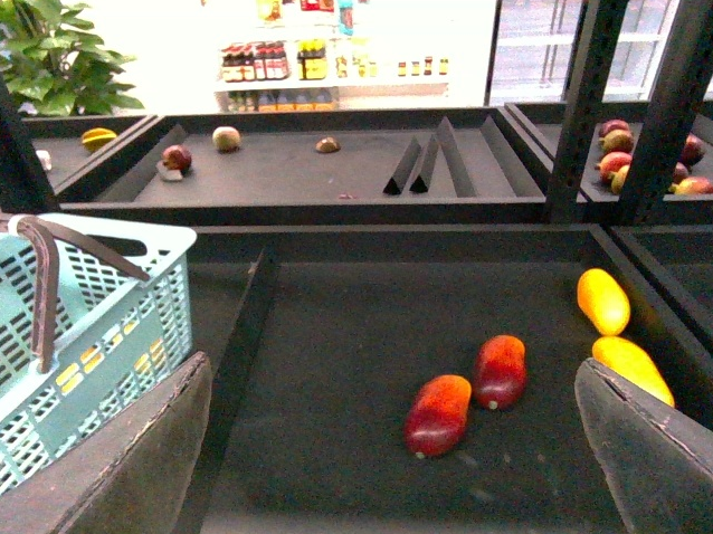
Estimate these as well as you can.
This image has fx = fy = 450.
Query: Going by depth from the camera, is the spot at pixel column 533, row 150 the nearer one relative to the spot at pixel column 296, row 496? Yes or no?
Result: No
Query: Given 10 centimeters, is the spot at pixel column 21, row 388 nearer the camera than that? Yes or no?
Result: No
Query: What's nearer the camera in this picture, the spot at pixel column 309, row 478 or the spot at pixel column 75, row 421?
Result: spot at pixel column 75, row 421
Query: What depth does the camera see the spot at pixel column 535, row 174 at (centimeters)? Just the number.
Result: 110.7
